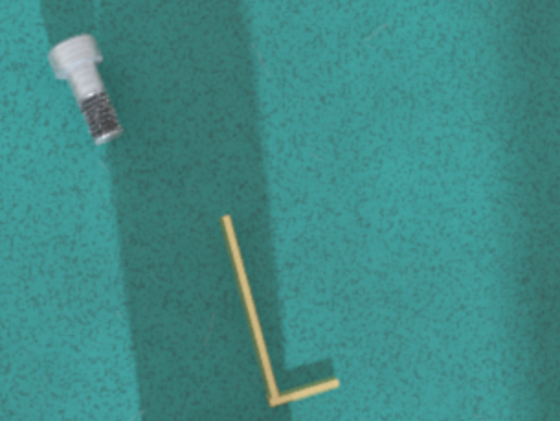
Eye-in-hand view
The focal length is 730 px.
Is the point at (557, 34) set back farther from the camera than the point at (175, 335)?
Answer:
Yes.
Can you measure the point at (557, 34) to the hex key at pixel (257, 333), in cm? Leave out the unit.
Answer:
14.8
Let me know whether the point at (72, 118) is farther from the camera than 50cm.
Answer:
No.
